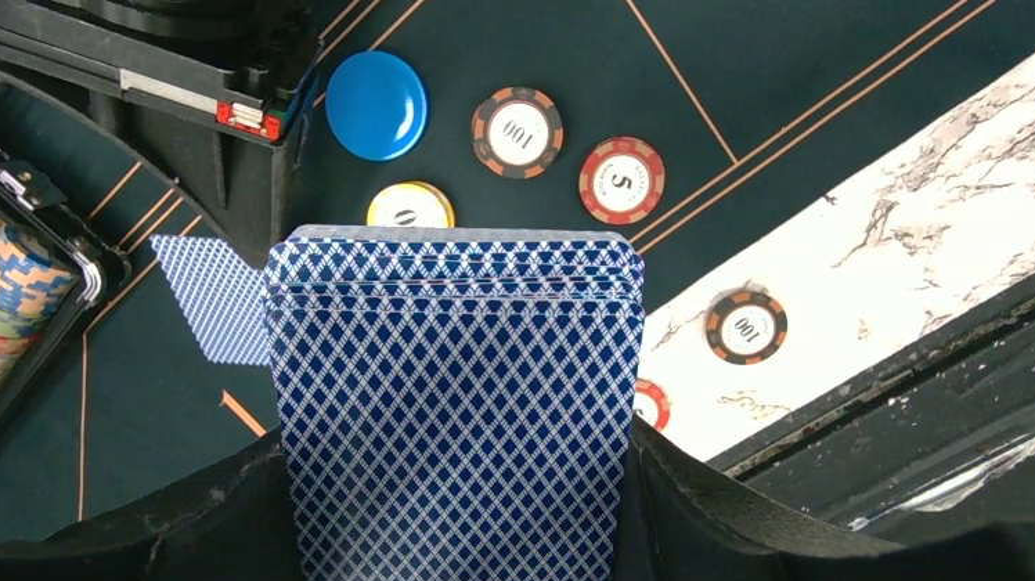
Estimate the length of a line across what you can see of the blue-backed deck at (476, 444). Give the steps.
Physical size: about 6.2 cm
Endpoints: (282, 444), (628, 444)
Size in pixels = 628 - 282 = 346 px
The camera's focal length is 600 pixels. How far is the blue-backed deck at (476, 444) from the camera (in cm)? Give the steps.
Distance from the camera = focal length * physical size / size in pixels = 600 * 6.2 / 346 = 10.8 cm
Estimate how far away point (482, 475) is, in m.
0.11
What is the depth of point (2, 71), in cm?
18.9
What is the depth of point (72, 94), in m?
0.20
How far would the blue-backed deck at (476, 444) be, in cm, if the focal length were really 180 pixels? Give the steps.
Distance from the camera = focal length * physical size / size in pixels = 180 * 6.2 / 346 = 3.2 cm
